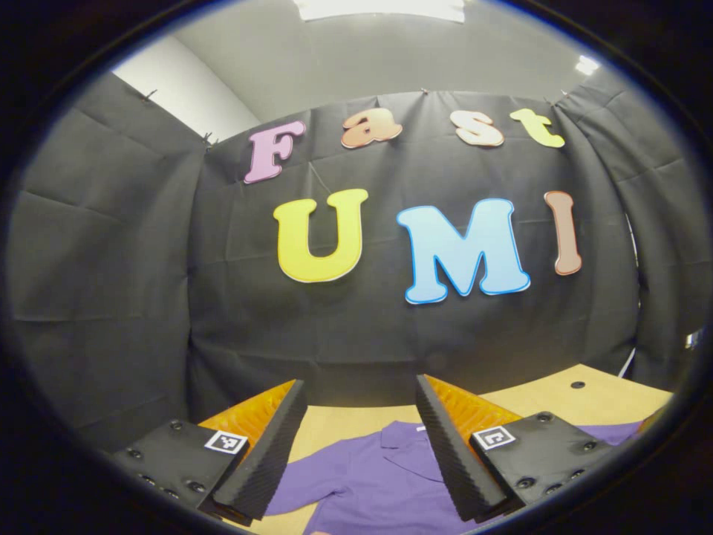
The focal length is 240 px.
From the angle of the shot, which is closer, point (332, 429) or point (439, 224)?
point (332, 429)

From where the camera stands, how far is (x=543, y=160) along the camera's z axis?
63.1 centimetres

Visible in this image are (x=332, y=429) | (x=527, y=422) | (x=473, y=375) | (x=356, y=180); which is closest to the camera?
(x=527, y=422)

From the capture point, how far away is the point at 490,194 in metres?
0.67

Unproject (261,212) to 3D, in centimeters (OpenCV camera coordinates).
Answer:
(-36.1, -24.1, 83.4)

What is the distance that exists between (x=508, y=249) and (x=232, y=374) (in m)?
1.12

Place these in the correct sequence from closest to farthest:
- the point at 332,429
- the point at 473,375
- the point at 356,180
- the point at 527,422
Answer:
1. the point at 527,422
2. the point at 332,429
3. the point at 473,375
4. the point at 356,180

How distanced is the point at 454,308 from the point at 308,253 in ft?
1.63

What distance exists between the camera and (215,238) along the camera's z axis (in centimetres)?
86.8

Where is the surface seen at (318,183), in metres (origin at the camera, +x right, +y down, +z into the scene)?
(-0.138, -0.347, 0.803)

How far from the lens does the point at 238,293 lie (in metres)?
0.80

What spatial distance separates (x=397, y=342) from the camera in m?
0.67

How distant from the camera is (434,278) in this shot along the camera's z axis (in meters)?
0.67

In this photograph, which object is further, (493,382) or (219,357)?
(219,357)

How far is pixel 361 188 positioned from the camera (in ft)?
2.51

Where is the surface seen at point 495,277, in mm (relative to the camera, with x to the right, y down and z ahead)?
(418, 32, 631)

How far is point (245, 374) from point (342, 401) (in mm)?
387

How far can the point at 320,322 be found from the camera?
72.3 cm

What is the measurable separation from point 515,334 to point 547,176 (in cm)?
67.7

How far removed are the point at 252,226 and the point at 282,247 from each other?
179 mm

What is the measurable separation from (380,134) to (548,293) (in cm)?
89.7

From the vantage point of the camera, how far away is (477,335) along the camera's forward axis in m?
0.63

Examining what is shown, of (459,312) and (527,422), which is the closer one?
(527,422)
